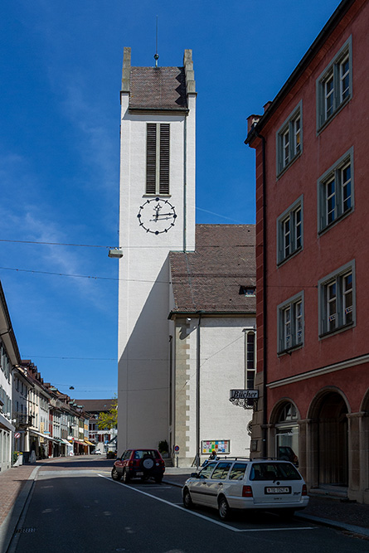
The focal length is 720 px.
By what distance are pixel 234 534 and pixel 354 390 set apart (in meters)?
7.53

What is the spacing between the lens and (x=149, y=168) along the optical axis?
54.0 metres

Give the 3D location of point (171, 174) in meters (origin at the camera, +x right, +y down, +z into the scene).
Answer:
(-0.99, -7.62, 54.06)

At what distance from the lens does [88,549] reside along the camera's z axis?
1148cm

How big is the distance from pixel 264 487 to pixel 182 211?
4002 cm

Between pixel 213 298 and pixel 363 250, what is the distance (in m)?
28.2

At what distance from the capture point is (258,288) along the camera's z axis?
28188 millimetres

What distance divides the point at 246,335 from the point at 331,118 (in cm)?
2557

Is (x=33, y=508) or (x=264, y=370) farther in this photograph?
(x=264, y=370)

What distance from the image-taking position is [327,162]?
73.0 ft

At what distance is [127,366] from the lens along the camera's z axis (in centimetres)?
5122

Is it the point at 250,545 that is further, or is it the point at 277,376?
the point at 277,376

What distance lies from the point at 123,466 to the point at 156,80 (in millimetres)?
35438

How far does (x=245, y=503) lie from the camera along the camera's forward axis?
14602 mm

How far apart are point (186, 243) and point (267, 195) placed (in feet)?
83.8

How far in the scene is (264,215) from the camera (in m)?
28.0

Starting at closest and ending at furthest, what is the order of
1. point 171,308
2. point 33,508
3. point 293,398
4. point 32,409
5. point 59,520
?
point 59,520 → point 33,508 → point 293,398 → point 171,308 → point 32,409

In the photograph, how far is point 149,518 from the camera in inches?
616

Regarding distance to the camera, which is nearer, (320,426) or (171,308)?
(320,426)

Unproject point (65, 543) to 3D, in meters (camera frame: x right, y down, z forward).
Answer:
(-2.02, 4.52, 12.26)

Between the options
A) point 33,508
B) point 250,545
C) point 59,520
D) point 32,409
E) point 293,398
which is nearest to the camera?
point 250,545

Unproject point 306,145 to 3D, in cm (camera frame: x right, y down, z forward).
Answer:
(406, -436, 2409)

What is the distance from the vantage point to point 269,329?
26844 mm
